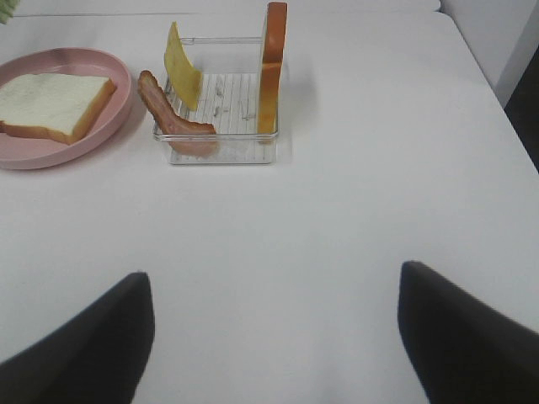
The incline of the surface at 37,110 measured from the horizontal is 1°.
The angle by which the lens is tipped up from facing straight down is 38°.
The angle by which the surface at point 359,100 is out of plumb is 90°.
